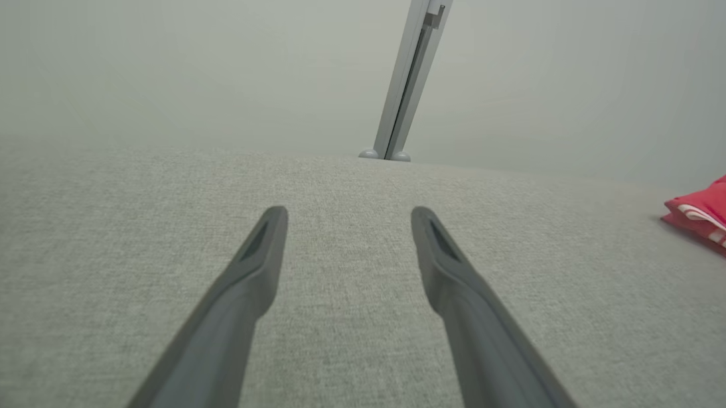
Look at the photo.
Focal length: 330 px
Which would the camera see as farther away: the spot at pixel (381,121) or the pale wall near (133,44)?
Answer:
The spot at pixel (381,121) is the more distant one.
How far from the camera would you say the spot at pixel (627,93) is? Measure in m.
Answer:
0.658 meters, roughly.
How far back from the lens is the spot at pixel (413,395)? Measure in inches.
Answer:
Its depth is about 5.0 inches.
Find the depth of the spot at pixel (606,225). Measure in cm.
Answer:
Roughly 28.4 centimeters from the viewpoint.
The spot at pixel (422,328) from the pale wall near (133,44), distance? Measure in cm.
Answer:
I'd say 53.9 centimeters.
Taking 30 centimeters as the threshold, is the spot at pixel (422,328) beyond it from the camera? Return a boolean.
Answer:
False
